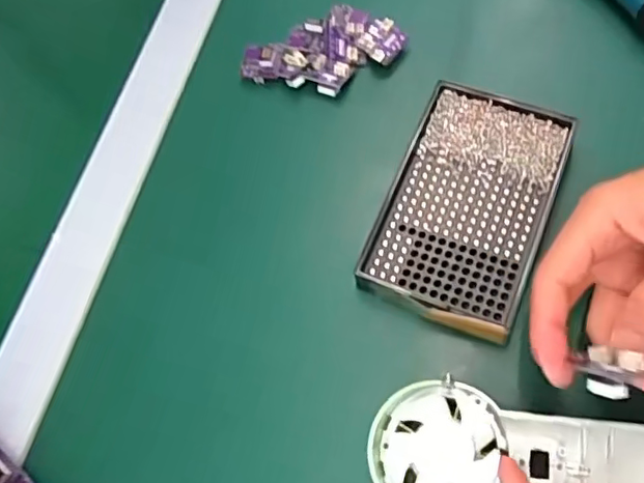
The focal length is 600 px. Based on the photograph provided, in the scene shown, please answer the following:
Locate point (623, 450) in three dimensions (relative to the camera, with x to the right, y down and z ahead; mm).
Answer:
(141, 97, 270)

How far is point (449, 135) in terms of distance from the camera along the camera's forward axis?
1.165 ft

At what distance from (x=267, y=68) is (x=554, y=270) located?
0.767 ft

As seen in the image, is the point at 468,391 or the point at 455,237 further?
the point at 455,237

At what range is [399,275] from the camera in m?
0.33

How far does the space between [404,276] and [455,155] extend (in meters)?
0.08

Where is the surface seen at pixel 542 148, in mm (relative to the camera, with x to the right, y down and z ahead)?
(131, -55, 341)

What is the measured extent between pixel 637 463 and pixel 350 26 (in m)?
0.30

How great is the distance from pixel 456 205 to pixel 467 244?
24mm

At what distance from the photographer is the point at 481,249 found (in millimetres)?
329

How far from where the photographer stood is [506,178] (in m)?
0.34

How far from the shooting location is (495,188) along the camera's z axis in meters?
0.34

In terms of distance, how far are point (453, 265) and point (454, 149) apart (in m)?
0.07

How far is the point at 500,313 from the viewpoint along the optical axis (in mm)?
315

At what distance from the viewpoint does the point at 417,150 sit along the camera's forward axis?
35.7 centimetres

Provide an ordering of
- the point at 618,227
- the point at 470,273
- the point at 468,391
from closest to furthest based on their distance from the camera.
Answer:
the point at 618,227 < the point at 468,391 < the point at 470,273

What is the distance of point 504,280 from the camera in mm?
320

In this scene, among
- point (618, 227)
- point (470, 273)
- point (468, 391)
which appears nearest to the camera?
point (618, 227)

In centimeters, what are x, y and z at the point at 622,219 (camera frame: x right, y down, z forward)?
(13.3, -1.0, 25.2)

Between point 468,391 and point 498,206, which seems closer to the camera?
point 468,391

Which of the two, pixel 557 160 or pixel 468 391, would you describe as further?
pixel 557 160

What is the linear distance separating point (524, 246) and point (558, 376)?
0.305ft

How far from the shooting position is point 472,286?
0.32 meters
